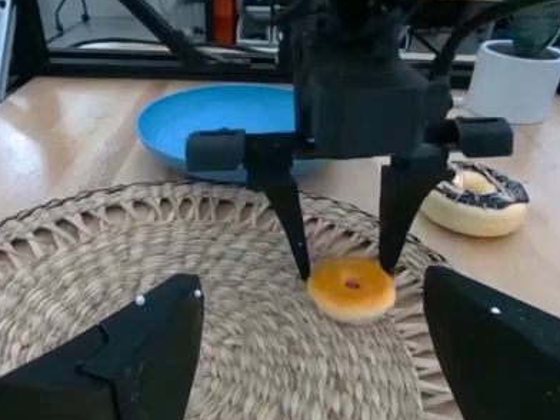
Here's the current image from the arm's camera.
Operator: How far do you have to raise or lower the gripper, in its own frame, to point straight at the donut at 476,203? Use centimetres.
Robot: Move 5.6 centimetres down.
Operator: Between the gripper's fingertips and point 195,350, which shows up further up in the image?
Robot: The gripper's fingertips are further up in the image.
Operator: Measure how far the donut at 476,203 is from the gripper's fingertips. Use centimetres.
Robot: It measures 26.0 centimetres.
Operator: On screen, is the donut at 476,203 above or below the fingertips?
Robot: In the camera image, the donut at 476,203 is above the fingertips.
